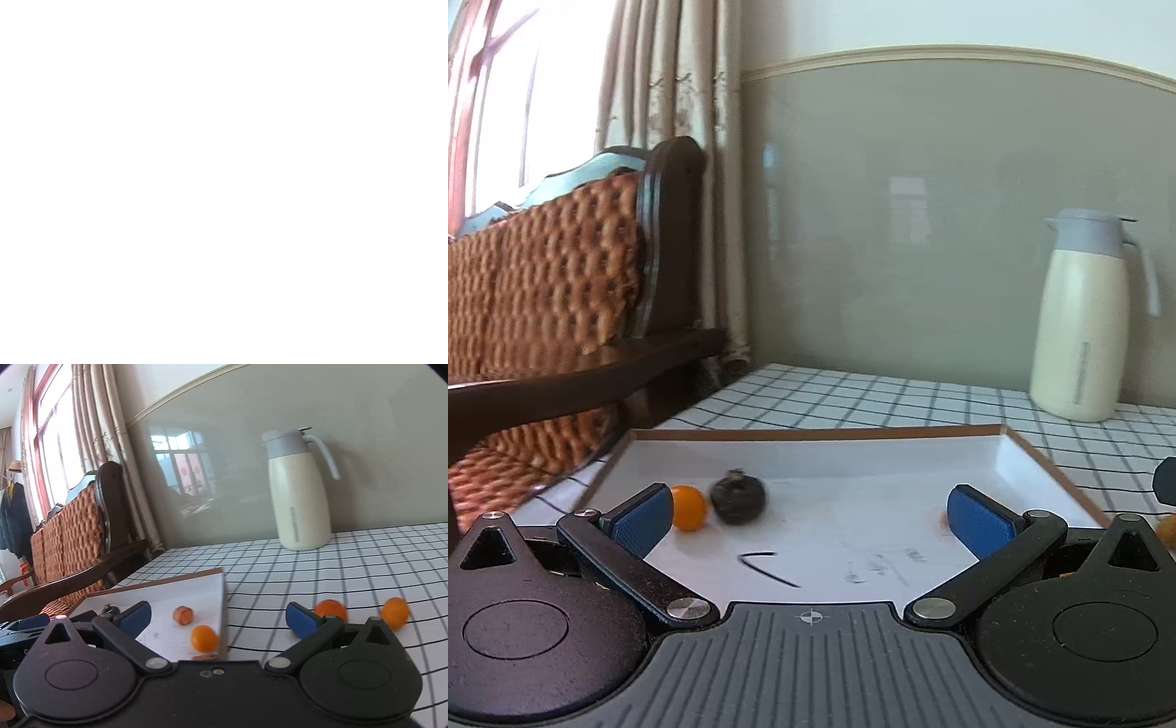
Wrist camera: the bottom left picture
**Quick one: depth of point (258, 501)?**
Estimated at 60cm.

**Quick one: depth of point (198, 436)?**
Estimated at 60cm.

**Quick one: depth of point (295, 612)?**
Estimated at 11cm.

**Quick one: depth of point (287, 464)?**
Estimated at 40cm.

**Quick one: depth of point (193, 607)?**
Estimated at 35cm.

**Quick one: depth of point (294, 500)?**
Estimated at 42cm.

